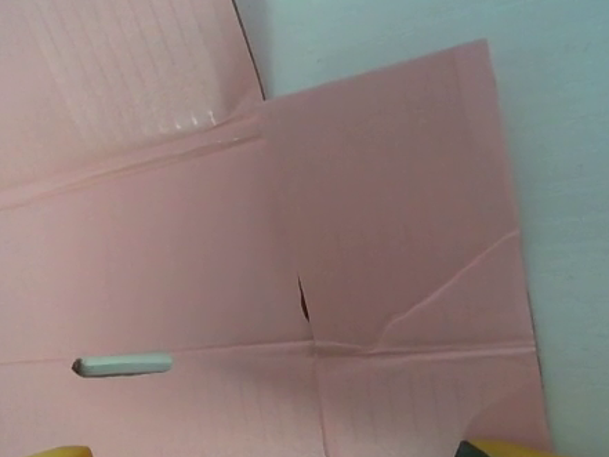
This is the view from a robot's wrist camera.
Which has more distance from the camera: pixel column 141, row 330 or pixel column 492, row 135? I'd go with pixel column 141, row 330.
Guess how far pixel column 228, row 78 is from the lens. It's about 0.102 m away.
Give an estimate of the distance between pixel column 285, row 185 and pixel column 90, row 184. I'd say 0.047 m.
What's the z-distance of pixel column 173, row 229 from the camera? Depth: 0.109 m.
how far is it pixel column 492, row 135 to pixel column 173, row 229 Roughly 0.062 m in a straight line.
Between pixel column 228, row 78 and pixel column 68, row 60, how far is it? Close to 0.039 m.
